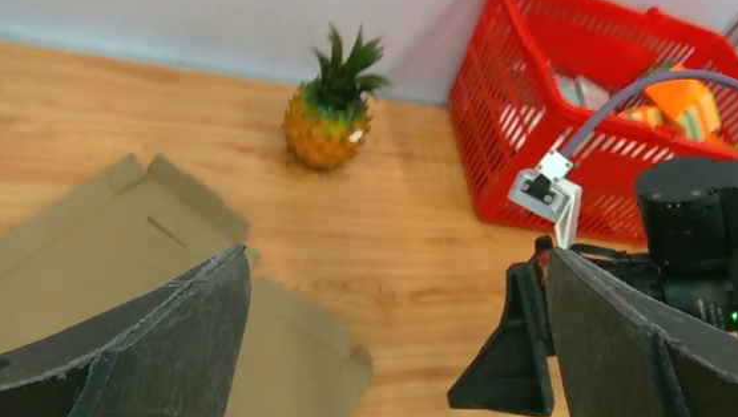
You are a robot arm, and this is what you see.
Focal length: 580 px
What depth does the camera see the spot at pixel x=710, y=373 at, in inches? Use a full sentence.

From the viewpoint of this photo, the spot at pixel x=710, y=373 is 2.8 inches away.

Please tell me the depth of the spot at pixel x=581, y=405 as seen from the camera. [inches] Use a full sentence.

From where the picture was taken, the spot at pixel x=581, y=405 is about 4.6 inches away.

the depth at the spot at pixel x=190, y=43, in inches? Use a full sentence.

From the lens, the spot at pixel x=190, y=43 is about 30.5 inches away.

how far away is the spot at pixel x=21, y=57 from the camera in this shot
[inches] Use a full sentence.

Measured from the camera, the spot at pixel x=21, y=57 is 27.1 inches away.

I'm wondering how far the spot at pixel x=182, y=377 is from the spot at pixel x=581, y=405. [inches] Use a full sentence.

The actual distance between the spot at pixel x=581, y=405 and the spot at pixel x=182, y=377 is close to 3.1 inches.

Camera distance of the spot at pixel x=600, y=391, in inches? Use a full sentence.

From the lens, the spot at pixel x=600, y=391 is about 4.2 inches away.

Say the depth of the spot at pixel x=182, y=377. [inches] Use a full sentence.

From the lens, the spot at pixel x=182, y=377 is about 4.1 inches away.

